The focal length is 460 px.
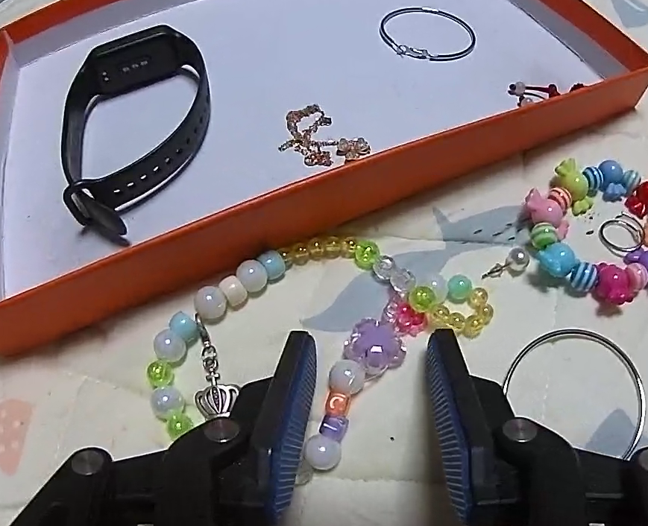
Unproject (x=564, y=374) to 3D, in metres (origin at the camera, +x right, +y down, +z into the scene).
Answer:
(0.072, 0.036, 0.123)

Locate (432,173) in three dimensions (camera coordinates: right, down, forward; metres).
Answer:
(0.036, -0.030, 0.149)

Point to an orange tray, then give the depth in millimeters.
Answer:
(297, 193), 127 millimeters

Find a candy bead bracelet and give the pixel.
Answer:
[603,238]

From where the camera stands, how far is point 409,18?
0.708 ft

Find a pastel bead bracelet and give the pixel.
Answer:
(372,346)

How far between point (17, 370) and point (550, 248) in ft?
0.612

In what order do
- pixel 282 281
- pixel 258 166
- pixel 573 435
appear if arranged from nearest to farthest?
pixel 573 435
pixel 282 281
pixel 258 166

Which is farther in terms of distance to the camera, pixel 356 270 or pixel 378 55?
pixel 378 55

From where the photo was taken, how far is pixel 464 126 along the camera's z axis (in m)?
0.134

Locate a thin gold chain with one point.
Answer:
[315,150]

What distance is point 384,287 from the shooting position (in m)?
0.143

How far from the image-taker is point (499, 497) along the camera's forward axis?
0.065 metres

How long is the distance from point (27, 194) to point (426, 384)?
174mm

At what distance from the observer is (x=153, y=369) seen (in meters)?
0.128

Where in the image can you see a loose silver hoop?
(573, 387)

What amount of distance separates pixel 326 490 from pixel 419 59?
184mm

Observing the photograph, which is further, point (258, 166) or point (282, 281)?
point (258, 166)

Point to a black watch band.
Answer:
[133,130]

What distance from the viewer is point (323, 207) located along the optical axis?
0.455 feet

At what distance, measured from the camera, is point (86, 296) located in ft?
0.405

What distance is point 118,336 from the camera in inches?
5.41

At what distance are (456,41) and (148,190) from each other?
0.537ft
